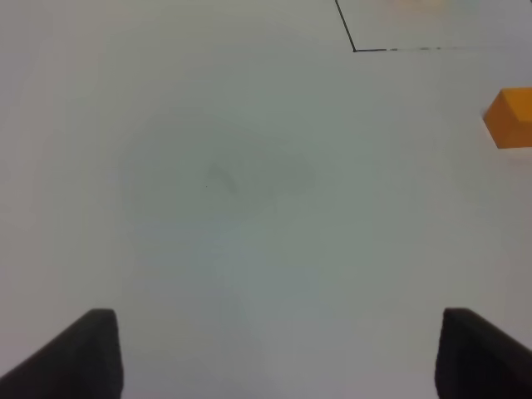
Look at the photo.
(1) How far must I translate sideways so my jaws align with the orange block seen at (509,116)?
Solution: right 20.1 centimetres
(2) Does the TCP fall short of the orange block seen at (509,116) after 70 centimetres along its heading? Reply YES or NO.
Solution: NO
